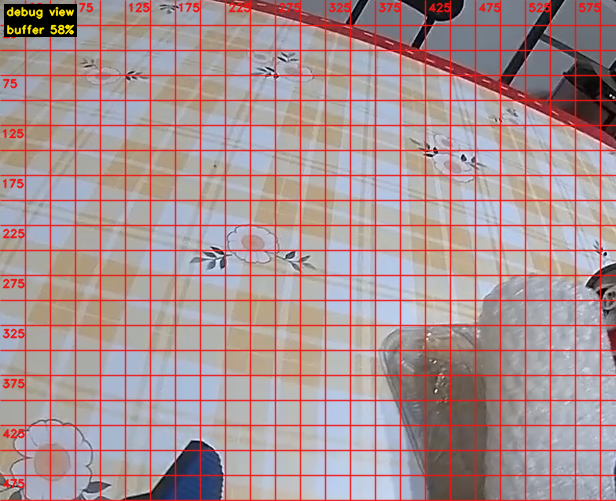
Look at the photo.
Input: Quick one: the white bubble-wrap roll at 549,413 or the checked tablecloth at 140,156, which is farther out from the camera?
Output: checked tablecloth
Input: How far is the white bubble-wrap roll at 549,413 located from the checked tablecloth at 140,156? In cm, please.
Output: 28.7
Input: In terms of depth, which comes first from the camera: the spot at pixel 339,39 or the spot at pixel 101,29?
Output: spot at pixel 101,29
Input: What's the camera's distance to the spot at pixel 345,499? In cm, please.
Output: 20.1
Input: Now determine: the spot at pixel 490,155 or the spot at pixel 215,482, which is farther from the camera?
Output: spot at pixel 490,155
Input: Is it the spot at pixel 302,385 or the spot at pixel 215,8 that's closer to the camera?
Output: spot at pixel 302,385
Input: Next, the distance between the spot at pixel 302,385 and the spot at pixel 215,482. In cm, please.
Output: 13.0
